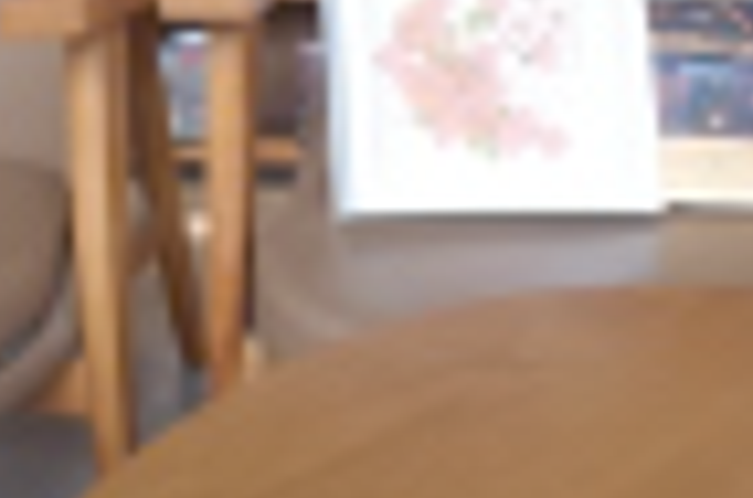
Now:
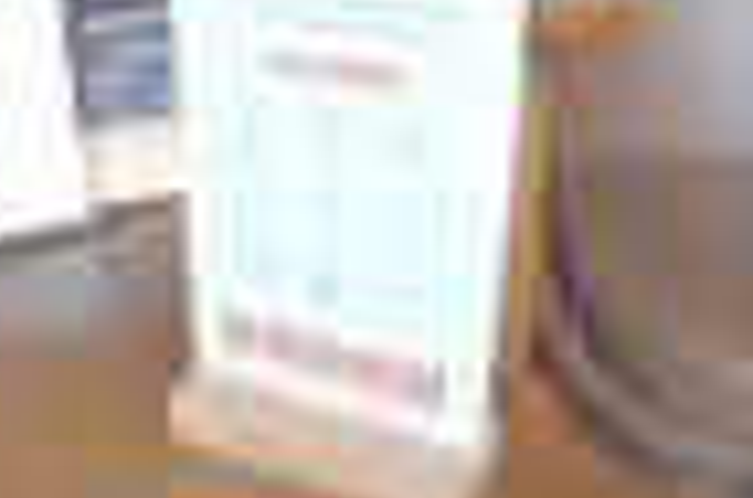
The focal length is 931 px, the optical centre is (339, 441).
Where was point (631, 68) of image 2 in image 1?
out of view
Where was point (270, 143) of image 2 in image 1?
out of view
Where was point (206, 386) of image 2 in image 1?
out of view
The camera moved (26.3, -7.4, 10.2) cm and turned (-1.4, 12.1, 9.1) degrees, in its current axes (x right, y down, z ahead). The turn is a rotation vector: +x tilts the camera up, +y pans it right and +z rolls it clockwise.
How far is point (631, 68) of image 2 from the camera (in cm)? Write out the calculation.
Same point in image 1: out of view, so can't triangulate
Depth ~ 84.1 cm
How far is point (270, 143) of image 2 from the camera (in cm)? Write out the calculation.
Same point in image 1: out of view, so can't triangulate
Depth ~ 25.4 cm
